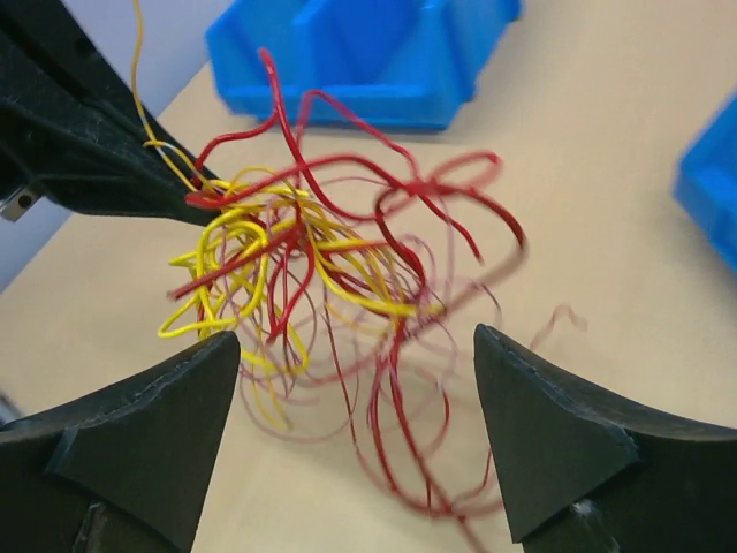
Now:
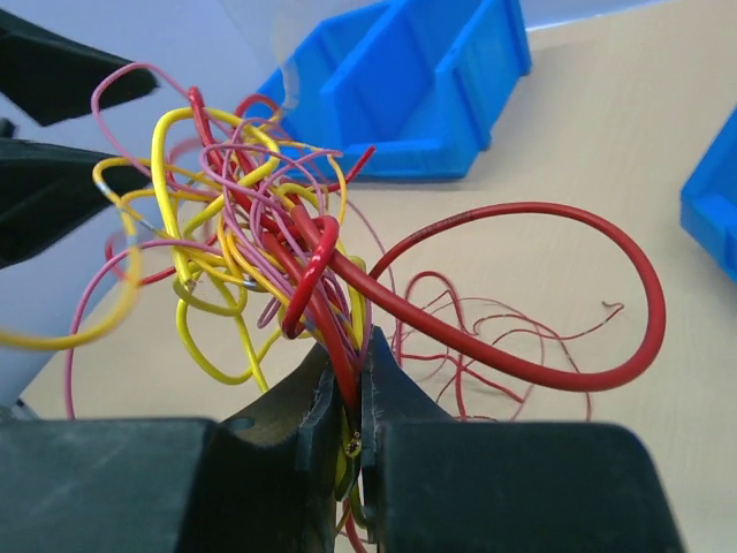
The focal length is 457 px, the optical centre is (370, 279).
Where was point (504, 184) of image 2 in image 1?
[489, 140]
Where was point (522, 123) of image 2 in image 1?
[509, 74]
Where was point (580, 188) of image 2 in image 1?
[568, 149]
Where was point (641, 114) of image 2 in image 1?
[636, 73]
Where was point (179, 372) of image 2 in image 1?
[135, 327]
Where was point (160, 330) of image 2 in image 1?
[114, 280]
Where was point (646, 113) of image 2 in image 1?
[641, 72]
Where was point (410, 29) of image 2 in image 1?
out of view
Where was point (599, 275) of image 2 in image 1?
[583, 244]
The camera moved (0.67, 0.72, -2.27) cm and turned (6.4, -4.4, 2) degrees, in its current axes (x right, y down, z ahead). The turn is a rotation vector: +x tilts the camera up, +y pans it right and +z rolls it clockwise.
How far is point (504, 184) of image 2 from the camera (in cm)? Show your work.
Same point in image 1: (489, 140)
Lens distortion: small
With the camera's turn undone = (489, 140) rotated by (-6.4, 4.4, -2) degrees = (519, 187)
Disparity in x = 519 − 504 = 15 px
Pixels from centre = 519 − 370 = 149 px
Depth = (focal length × move right − pixels from centre × move ahead) / disparity = (457 × 0.67 − 149 × (-2.27)) / 15 = (306.19 − (-338.23)) / 15 = 644.42 / 15 = 43.0 cm
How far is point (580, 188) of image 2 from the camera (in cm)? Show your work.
Same point in image 1: (568, 149)
Lens distortion: small
With the camera's turn undone = (568, 149) rotated by (-6.4, 4.4, -2) degrees = (601, 192)
Disparity in x = 601 − 580 = 21 px
Pixels from centre = 601 − 370 = 231 px
Depth = (focal length × move right − pixels from centre × move ahead) / disparity = (457 × 0.67 − 231 × (-2.27)) / 21 = (306.19 − (-524.37)) / 21 = 830.56 / 21 = 39.6 cm
